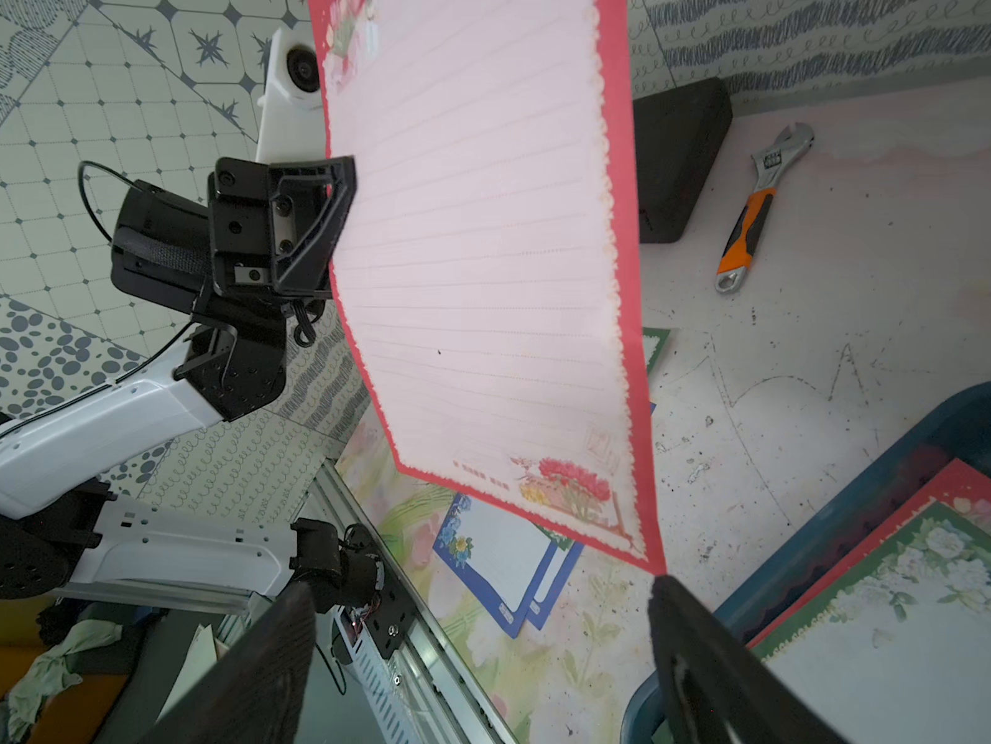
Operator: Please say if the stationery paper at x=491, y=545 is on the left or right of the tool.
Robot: right
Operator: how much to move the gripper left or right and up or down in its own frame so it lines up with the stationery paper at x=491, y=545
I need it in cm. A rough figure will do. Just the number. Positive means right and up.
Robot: (2, -32)
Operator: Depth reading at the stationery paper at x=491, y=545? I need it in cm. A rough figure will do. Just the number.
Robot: 50
